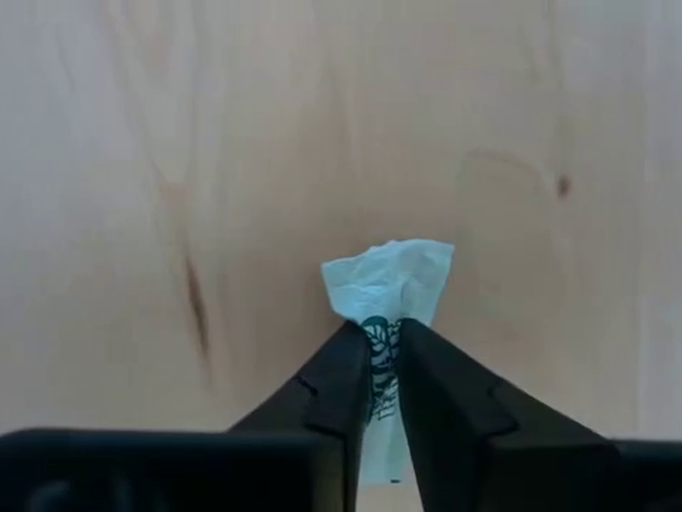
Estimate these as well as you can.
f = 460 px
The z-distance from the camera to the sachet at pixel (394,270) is 10.6 centimeters.
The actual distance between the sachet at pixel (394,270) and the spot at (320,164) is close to 3.0 centimeters.
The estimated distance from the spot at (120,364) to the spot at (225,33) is 8.2 centimeters.
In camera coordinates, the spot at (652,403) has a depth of 12.4 centimeters.
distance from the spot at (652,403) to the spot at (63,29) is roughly 17.0 centimeters
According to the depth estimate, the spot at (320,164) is 10.6 centimeters from the camera.
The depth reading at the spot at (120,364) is 11.1 centimeters.
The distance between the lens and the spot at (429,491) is 7.9 centimeters.
